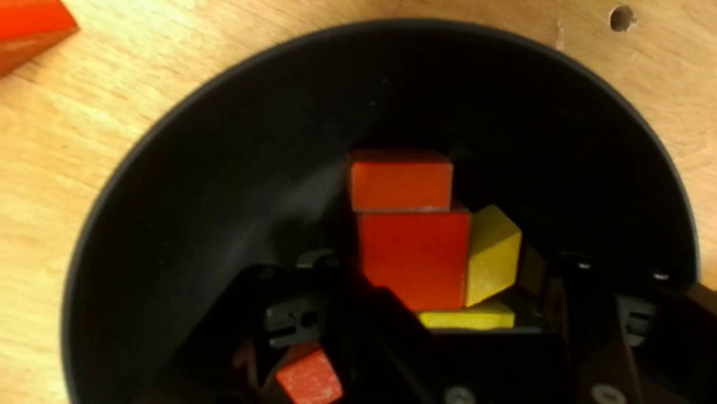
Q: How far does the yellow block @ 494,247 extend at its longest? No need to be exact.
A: The object referred to as the yellow block @ 494,247 is roughly 3 cm long.
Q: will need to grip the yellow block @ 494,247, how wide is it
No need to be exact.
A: The real width of the yellow block @ 494,247 is roughly 2 cm.
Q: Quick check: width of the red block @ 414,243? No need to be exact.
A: The breadth of the red block @ 414,243 is about 4 cm.
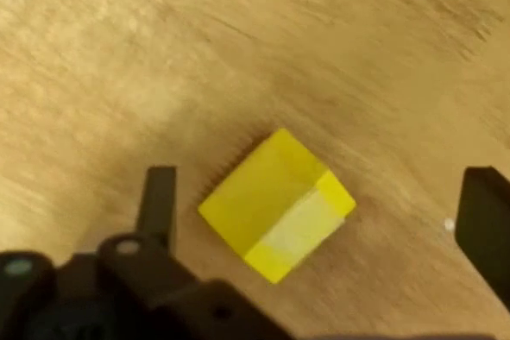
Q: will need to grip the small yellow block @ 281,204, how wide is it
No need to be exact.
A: The real width of the small yellow block @ 281,204 is roughly 4 cm.
